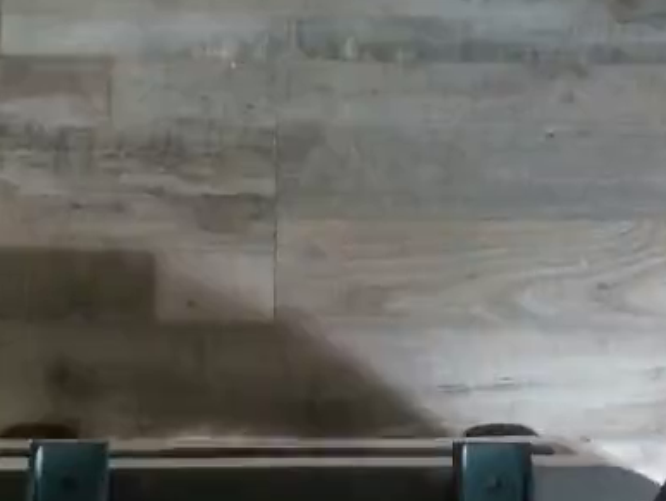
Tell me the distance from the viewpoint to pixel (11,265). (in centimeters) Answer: 91.4 centimeters
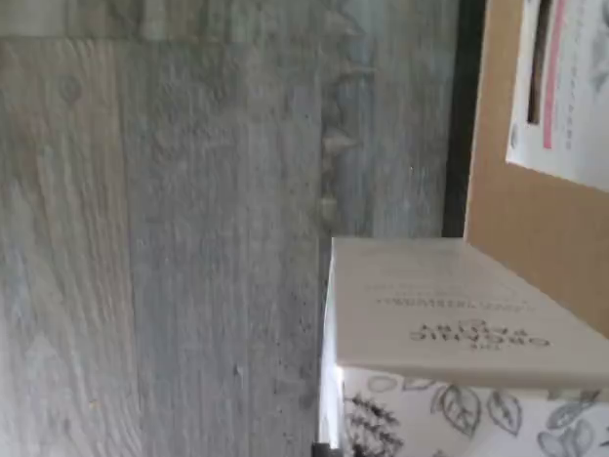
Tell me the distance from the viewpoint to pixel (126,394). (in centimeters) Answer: 47.6 centimeters
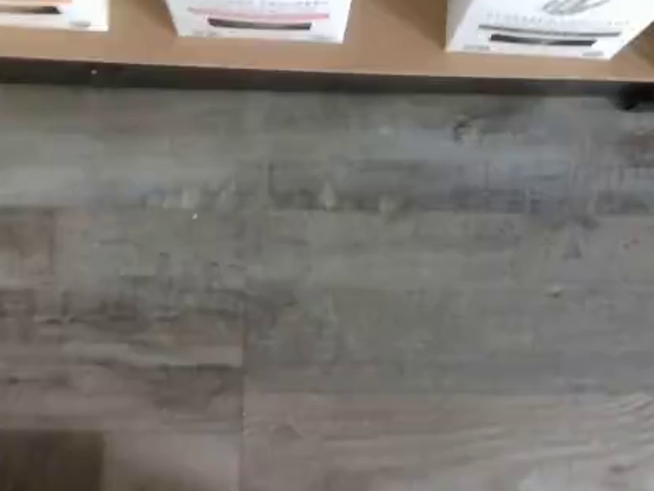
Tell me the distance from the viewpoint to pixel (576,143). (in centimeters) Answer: 77.2 centimeters
